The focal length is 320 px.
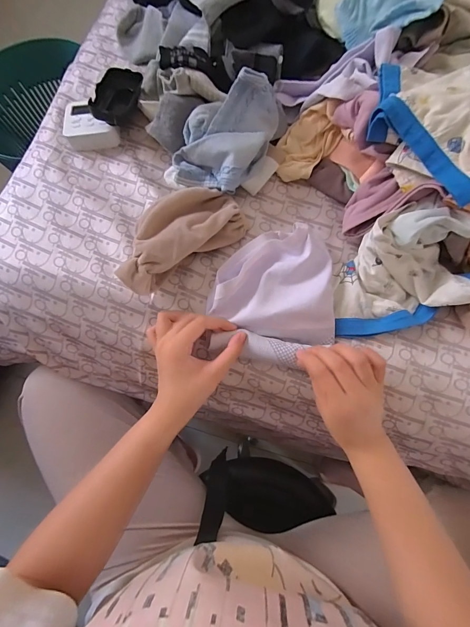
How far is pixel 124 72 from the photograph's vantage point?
470mm

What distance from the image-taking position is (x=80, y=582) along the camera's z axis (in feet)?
1.030

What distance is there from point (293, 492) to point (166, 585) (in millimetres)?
409

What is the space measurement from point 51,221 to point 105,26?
356 millimetres

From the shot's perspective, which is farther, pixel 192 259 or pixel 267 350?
pixel 192 259

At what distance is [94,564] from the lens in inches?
12.75

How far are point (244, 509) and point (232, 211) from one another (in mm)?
503

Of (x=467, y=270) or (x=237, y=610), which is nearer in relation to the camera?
(x=237, y=610)

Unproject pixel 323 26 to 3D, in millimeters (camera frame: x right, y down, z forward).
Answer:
(126, -406, 452)

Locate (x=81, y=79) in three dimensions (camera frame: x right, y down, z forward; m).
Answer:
(-0.236, -0.361, 0.492)

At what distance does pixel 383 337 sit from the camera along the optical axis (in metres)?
0.397

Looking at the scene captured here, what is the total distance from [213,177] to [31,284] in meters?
0.278

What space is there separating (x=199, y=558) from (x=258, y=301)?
257 millimetres

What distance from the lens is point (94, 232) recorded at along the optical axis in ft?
1.423

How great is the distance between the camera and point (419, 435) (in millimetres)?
399

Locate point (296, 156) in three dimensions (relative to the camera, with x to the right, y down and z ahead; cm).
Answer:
(8.5, -21.7, 44.2)

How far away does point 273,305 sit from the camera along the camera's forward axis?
0.384 metres

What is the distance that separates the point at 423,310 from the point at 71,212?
0.479 meters

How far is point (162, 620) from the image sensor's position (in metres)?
0.211

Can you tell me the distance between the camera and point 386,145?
0.364 metres

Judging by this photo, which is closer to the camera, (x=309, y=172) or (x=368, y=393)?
(x=368, y=393)

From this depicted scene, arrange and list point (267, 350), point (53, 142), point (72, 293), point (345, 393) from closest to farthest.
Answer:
point (345, 393) → point (267, 350) → point (72, 293) → point (53, 142)

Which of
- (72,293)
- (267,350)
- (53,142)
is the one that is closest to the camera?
(267,350)
